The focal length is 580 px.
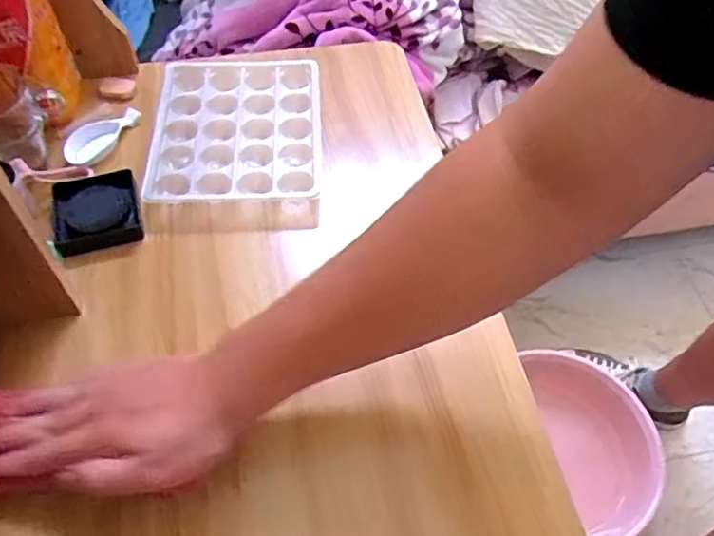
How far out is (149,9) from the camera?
4.230 feet

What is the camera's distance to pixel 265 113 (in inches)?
24.40

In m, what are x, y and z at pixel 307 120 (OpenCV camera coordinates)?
(-0.053, -0.157, 0.616)

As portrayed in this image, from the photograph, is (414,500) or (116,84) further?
(116,84)

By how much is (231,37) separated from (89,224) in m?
0.522

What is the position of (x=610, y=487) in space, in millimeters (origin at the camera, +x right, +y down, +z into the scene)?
(505, 437, 1185)

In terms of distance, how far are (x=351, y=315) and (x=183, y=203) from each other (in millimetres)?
247

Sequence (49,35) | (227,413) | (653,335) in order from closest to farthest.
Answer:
1. (227,413)
2. (49,35)
3. (653,335)

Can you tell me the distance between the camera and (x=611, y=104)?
0.310 meters

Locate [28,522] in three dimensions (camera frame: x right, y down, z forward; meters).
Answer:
(-0.227, 0.176, 0.393)

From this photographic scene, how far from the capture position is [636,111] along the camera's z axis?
1.013 ft

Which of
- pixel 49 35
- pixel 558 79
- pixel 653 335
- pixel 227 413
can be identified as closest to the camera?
pixel 558 79

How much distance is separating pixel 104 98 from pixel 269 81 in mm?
183

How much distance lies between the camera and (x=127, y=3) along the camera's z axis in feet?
4.120

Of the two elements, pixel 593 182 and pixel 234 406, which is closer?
pixel 593 182

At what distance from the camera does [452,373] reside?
525 millimetres

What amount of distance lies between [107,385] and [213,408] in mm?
90

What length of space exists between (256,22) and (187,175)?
1.527 feet

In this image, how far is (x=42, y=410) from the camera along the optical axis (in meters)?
0.419

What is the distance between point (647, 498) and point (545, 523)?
2.008 feet

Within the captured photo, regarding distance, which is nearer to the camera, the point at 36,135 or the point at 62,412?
the point at 62,412

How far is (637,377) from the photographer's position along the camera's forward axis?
1.150 m

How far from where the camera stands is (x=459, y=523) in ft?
1.685
